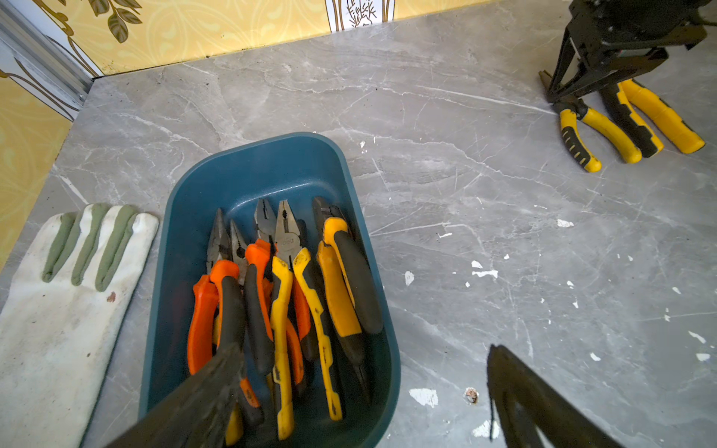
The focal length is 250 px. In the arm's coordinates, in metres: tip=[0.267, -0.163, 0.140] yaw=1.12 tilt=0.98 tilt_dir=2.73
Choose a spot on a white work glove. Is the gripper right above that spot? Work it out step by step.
White work glove: pixel (63, 311)
Where the gripper would land: (370, 362)
Gap right in the image: about -0.297 m
Gap up in the image: about 0.043 m
Image right, in the arm's axes = (cos(yaw), sin(yaw)) = (cos(1.12), sin(1.12)) = (0.436, 0.900)
Image up, in the arm's axes = (-sin(yaw), cos(yaw)) = (-0.900, 0.436)
Move = gap right * image right + gap up * image up = -0.297 * (0.436, 0.900) + 0.043 * (-0.900, 0.436) = (-0.168, -0.249) m
New position = tip + move = (0.267, -0.163) + (-0.168, -0.249) = (0.099, -0.412) m
Length of the move = sqrt((-0.168)^2 + (-0.249)^2) = 0.300 m
Lined up (within 0.02 m)? 0.300 >= 0.02, so no
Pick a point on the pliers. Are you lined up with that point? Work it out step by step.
Pliers: pixel (571, 108)
Where the gripper would land: (370, 362)
Gap right in the image: about 0.249 m
Gap up in the image: about 0.249 m
Image right, in the arm's axes = (cos(yaw), sin(yaw)) = (cos(1.12), sin(1.12)) = (0.436, 0.900)
Image up, in the arm's axes = (-sin(yaw), cos(yaw)) = (-0.900, 0.436)
Move = gap right * image right + gap up * image up = 0.249 * (0.436, 0.900) + 0.249 * (-0.900, 0.436) = (-0.116, 0.333) m
New position = tip + move = (0.267, -0.163) + (-0.116, 0.333) = (0.151, 0.170) m
Length of the move = sqrt((-0.116)^2 + 0.333^2) = 0.353 m
Lined up (within 0.02 m)? 0.353 >= 0.02, so no
